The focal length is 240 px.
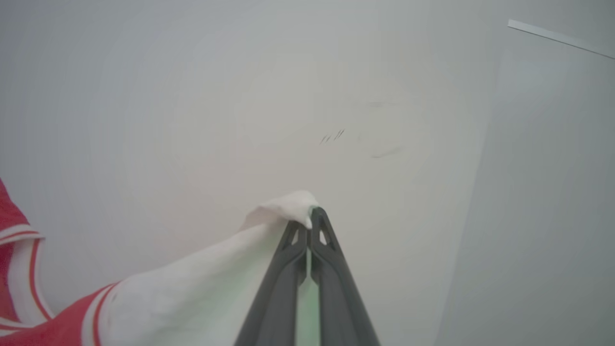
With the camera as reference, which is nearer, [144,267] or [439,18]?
[144,267]

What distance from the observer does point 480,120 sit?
42.3 centimetres

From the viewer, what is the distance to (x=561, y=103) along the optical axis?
43.8cm

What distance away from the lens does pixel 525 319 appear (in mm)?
397

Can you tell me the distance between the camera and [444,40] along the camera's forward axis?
41.7 cm

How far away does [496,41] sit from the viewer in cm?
42.1

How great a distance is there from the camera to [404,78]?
41.8cm

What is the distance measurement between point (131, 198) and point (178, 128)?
0.443ft

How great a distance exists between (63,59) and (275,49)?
365 millimetres

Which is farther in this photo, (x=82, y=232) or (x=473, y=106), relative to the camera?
(x=473, y=106)

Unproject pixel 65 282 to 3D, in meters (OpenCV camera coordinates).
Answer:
(-0.369, 0.167, 0.345)

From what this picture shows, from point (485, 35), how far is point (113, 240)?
2.374ft

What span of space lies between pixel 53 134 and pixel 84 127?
5.8cm

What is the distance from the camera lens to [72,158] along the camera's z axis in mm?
375

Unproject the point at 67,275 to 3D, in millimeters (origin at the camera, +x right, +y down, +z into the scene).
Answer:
(-366, 157, 347)

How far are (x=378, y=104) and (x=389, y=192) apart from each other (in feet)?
0.51

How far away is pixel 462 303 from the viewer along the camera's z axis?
14.96 inches

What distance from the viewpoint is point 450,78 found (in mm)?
419

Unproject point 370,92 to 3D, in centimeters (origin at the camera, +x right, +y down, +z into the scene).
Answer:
(11.2, -14.1, 41.7)

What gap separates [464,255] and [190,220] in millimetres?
449
